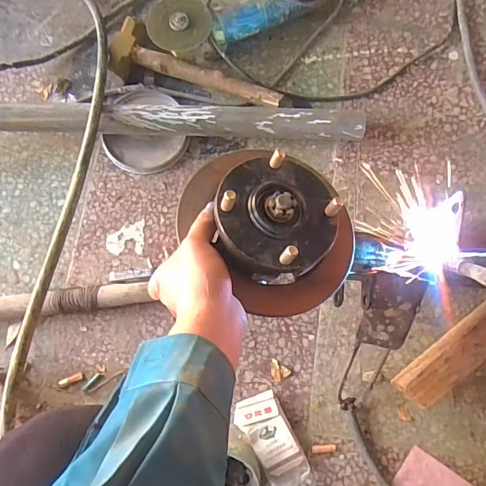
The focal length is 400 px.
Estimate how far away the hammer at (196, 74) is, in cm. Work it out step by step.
Opposite edges: (121, 26), (277, 106)
Actual size across the view ≈ 30.0 cm
Apparent size = √((277 - 121)² + (106 - 26)²) = 175 px
Depth = focal length × actual size / apparent size = 400 × 30.0 / 175 = 68.6 cm
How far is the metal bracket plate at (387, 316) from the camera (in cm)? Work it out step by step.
Opposite edges: (402, 278), (379, 347)
Actual size across the view ≈ 9.3 cm
Apparent size = √((402 - 379)² + (347 - 278)²) = 73 px
Depth = focal length × actual size / apparent size = 400 × 9.3 / 73 = 51.0 cm
